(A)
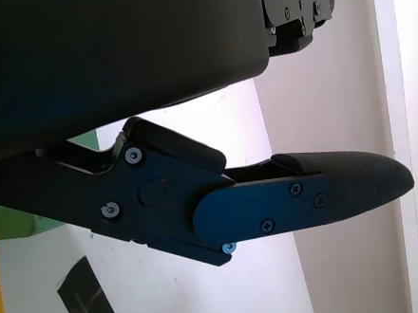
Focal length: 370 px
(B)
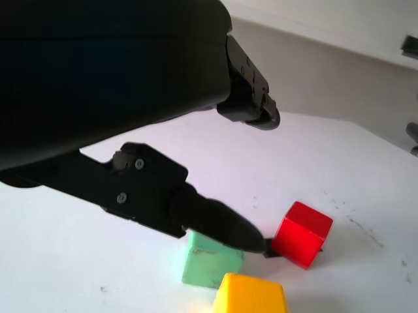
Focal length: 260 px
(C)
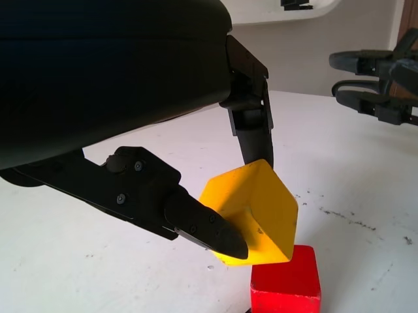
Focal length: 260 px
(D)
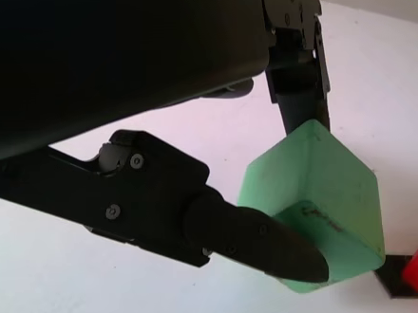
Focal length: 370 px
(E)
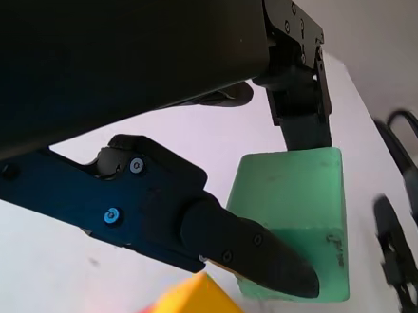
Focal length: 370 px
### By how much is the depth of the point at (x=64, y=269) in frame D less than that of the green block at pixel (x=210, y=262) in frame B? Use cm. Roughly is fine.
7

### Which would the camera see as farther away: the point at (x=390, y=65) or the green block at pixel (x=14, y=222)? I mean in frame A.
point at (x=390, y=65)

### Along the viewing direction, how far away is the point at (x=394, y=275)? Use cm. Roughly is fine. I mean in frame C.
25

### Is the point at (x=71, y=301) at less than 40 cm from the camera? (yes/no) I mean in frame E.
yes

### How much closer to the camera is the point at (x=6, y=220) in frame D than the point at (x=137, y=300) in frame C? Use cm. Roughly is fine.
6

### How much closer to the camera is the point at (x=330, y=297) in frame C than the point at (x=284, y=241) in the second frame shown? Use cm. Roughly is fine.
6

